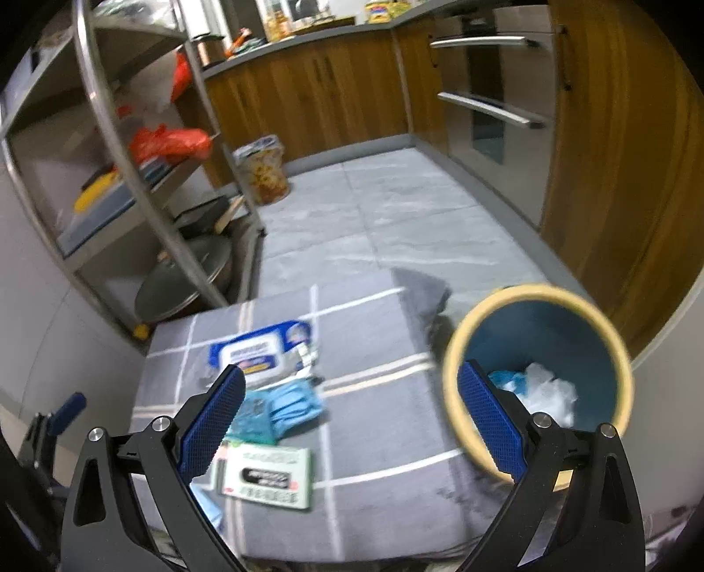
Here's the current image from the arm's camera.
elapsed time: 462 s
Of the floor @ x=374, y=219 and the grey checked mat @ x=364, y=396, is the latter farther from the camera? -> No
the depth at the point at x=326, y=441? Report lengths in mm. Roughly is fine. -> 274 millimeters
Estimate how far from the lens the point at x=232, y=181 is. Report lengths in mm. Roughly is fine. -> 1384 millimeters
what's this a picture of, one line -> A wide-angle view from a gripper over a cloth-covered table in a kitchen, with a round bin beside it and cabinets behind.
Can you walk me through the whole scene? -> The gripper is over a table with a grey checked cloth, holding a blue and white packet, some crumpled blue items and a pale box. To the right is an open round bin with a yellowish rim and some white and blue plastic inside. Behind are a metal shelf rack with pans and bags, a tiled floor, and wood-fronted kitchen cabinets with built-in steel appliances.
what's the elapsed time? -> 462 s
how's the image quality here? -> Soft and a bit blurry
